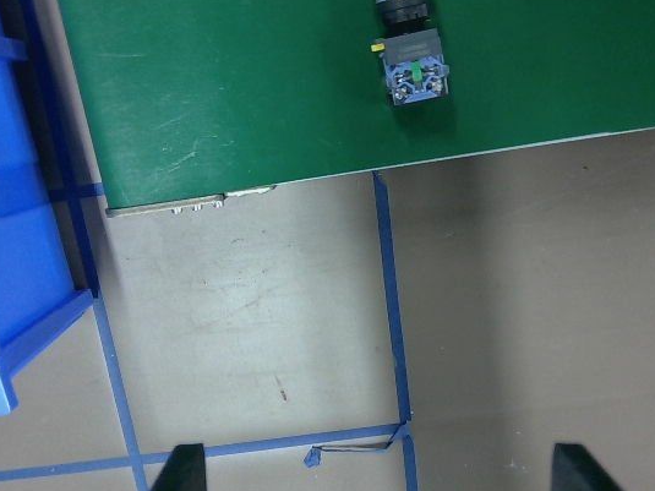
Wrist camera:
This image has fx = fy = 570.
For the point at (404, 306) versus the point at (190, 92), the deeper object is the point at (404, 306).
The distance separating the point at (404, 306) and the point at (475, 305) is roughly 5.9 cm.
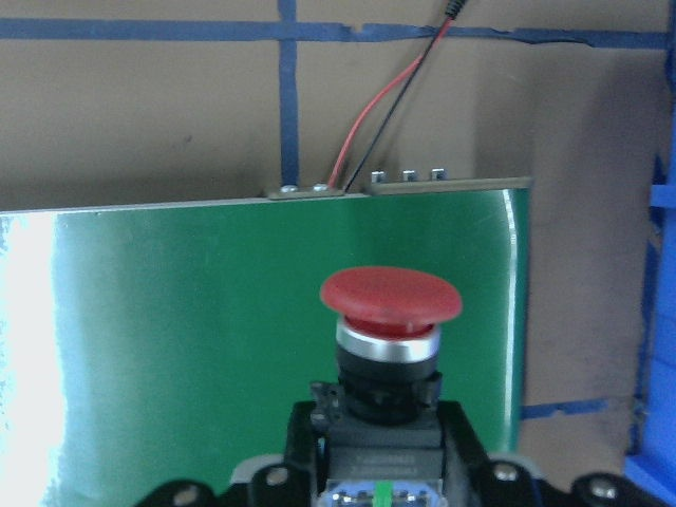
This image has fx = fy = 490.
For the point at (459, 417) versus the point at (286, 89), the deeper object is the point at (286, 89).
The distance separating the point at (48, 360) and the point at (286, 89) is roughly 18.1 cm.
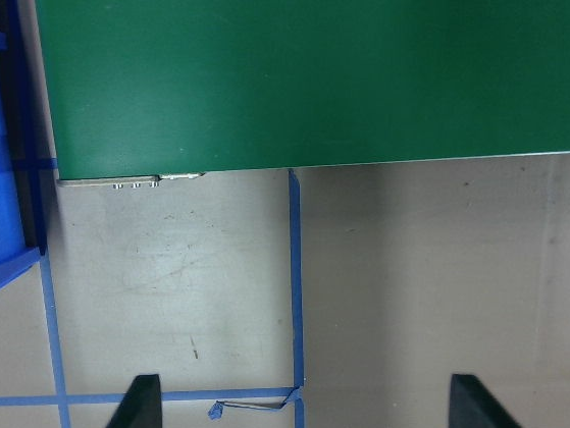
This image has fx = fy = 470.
For the point at (40, 308) versus the point at (567, 96), the deeper object is the point at (40, 308).
The distance separating the point at (567, 96) and the point at (247, 27) is roughly 24.7 cm.
